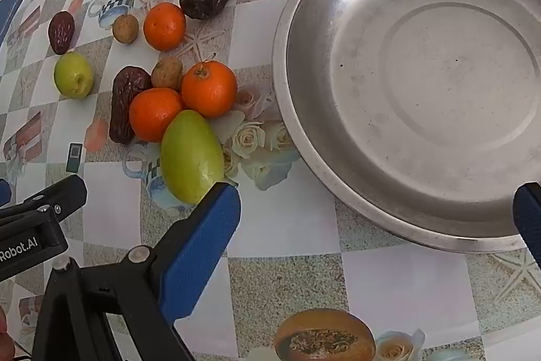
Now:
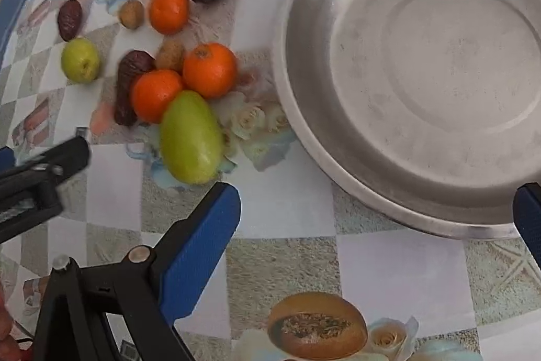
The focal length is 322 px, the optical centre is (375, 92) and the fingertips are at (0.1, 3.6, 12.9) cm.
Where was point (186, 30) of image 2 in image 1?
[182, 47]
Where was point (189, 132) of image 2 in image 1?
[189, 151]
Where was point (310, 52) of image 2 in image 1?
[310, 70]
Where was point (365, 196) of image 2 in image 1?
[368, 212]
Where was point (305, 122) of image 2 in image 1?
[307, 138]
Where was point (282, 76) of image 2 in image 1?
[284, 92]
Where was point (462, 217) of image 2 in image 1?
[463, 231]
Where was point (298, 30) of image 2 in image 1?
[297, 48]
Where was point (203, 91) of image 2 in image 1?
[202, 110]
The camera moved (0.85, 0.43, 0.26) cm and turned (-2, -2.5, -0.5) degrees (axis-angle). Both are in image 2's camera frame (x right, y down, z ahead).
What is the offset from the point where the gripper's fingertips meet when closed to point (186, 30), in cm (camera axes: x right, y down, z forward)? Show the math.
In image 1: (182, 47)
Lens distortion: too large to triangulate
Depth: about 21.9 cm
Right of the camera: about -14.9 cm
Down from the camera: about -4.9 cm
Offset = (right, down, depth) - fingertips = (-14.9, -4.9, 21.9) - (0.1, 3.6, 12.9) = (-15.0, -8.5, 9.0) cm
Between the fingers? no
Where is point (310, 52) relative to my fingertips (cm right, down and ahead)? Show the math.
In image 1: (310, 70)
Lens distortion: small
Corrected for the turn = (310, 70) rotated by (2, 2.5, 0.5) degrees = (325, 58)
Disparity in x = 325 - 310 = 15 px
Pixels from centre = 325 - 375 = -50 px
Depth = (focal length * move right - pixels from centre * move ahead) / disparity = (322 * 0.85 - (-50) * 0.26) / 15 = (273.7 - (-13)) / 15 = 286.7 / 15 = 19.1 cm
Right of the camera = (x - centre x) * depth / focal length = (310 - 375) * 19.1 / 322 = -3.9 cm
Down from the camera = (y - centre y) * depth / focal length = (52 - 92) * 19.1 / 322 = -2.4 cm
Offset = (right, down, depth) - fingertips = (-3.9, -2.4, 19.1) - (0.1, 3.6, 12.9) = (-4.0, -6.0, 6.2) cm
Between the fingers? no
